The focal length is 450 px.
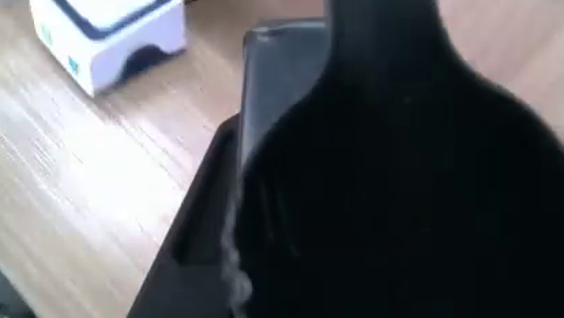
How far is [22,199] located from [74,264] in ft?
0.227

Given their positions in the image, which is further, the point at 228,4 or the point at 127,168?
the point at 228,4

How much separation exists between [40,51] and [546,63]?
19.20 inches

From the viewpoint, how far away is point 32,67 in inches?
16.23

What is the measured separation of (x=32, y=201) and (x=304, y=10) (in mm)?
360

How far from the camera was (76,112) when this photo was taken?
0.398 metres

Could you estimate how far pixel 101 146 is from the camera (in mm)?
385

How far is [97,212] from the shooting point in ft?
1.171

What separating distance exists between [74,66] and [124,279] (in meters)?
0.191

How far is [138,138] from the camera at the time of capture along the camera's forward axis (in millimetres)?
397

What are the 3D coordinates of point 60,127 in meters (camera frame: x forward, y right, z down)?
(0.387, -0.194, -0.028)

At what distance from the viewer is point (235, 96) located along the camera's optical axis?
44.3cm

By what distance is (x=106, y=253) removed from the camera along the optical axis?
1.123 ft

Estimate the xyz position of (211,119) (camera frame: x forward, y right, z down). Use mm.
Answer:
(424, -67, -38)

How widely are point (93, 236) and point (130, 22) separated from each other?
7.17 inches

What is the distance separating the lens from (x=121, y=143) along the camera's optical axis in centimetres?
39.1

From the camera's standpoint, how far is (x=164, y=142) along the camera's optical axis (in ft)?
1.314

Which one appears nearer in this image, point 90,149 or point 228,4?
point 90,149

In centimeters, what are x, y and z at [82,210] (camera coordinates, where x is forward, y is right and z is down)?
(35.4, -15.9, 4.1)

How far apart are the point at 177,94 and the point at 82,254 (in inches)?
6.73
